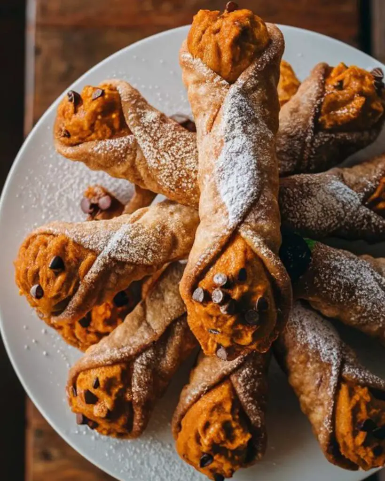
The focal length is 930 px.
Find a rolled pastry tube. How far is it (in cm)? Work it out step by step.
Position in the image: (235, 185)
Edges: (232, 12), (237, 353)
Span in pixels = √((237 − 232)² + (353 − 12)²) = 341 px
Actual span ≈ 13.5 cm
Distance from the camera = focal length × actual span ÷ span in pixels = 930 × 13.5 ÷ 341 = 36.8 cm
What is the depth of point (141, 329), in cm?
42.0
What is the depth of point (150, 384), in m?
0.42
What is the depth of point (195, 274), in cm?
35.9
